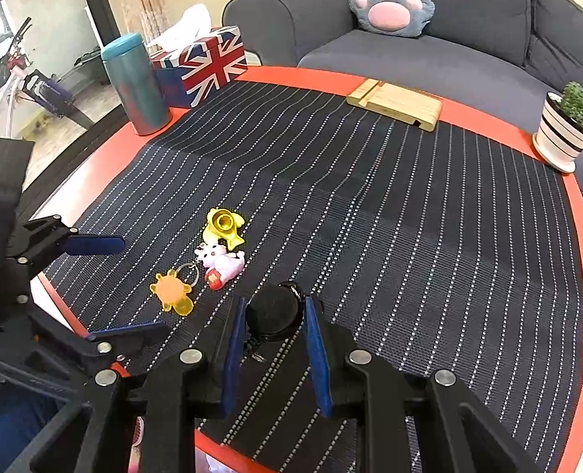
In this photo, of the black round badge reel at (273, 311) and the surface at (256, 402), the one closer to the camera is the black round badge reel at (273, 311).
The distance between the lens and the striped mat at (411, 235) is 9.2 inches.
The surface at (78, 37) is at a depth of 62.7 inches.
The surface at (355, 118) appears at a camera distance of 13.6 inches.
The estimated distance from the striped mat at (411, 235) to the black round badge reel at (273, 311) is 6.4 inches.
